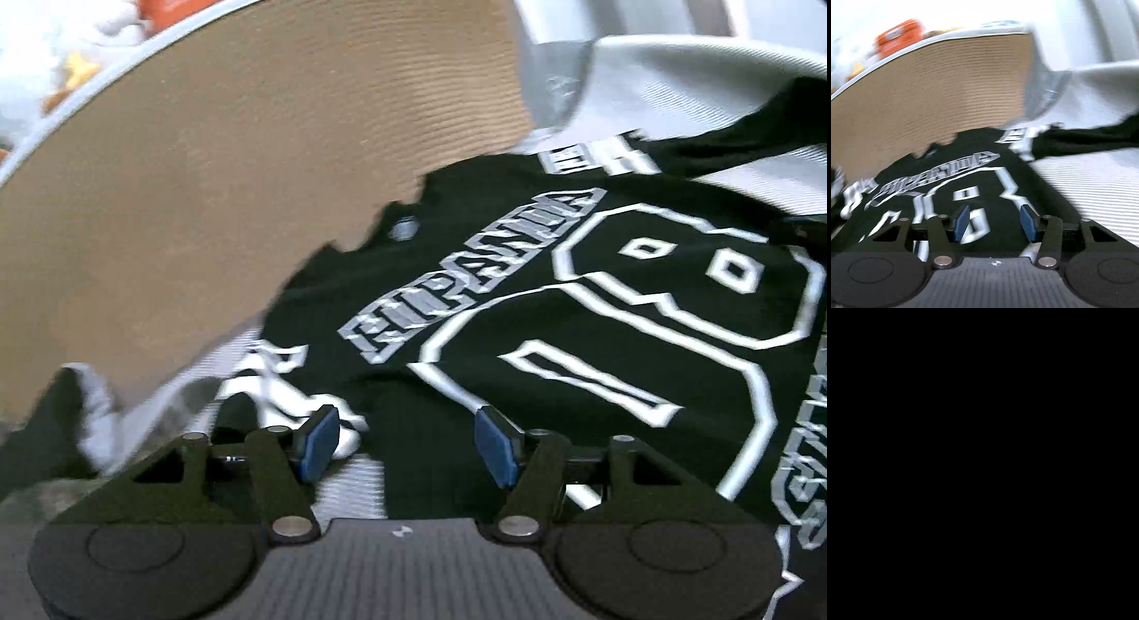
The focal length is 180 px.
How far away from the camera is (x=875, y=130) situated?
0.567m

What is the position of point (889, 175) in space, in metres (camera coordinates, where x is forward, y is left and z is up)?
(0.463, 0.280, -0.056)

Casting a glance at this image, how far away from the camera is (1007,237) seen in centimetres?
15.9

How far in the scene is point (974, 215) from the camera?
204 mm

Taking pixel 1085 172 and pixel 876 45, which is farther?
pixel 876 45

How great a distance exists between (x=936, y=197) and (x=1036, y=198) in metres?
0.167

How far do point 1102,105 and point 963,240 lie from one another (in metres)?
0.401

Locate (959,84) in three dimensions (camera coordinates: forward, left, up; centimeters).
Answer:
(55.8, 8.7, 23.3)

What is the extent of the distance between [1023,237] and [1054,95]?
52.3 cm

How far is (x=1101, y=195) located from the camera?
0.561ft

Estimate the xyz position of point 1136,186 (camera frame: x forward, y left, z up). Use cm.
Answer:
(15.7, -18.8, -3.6)

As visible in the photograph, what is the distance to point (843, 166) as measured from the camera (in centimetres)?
58.6

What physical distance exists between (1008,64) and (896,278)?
632mm

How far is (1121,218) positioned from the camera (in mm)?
130

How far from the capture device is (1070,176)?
8.96 inches

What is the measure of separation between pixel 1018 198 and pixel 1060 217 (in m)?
0.078

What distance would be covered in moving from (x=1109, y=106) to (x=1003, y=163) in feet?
0.912

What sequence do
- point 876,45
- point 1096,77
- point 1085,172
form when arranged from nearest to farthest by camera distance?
point 1085,172
point 1096,77
point 876,45

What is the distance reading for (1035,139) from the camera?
1.060 feet

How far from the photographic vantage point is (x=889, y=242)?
61 mm

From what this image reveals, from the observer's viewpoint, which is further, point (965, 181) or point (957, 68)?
point (957, 68)

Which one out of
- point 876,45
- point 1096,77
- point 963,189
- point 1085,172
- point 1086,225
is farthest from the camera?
point 876,45
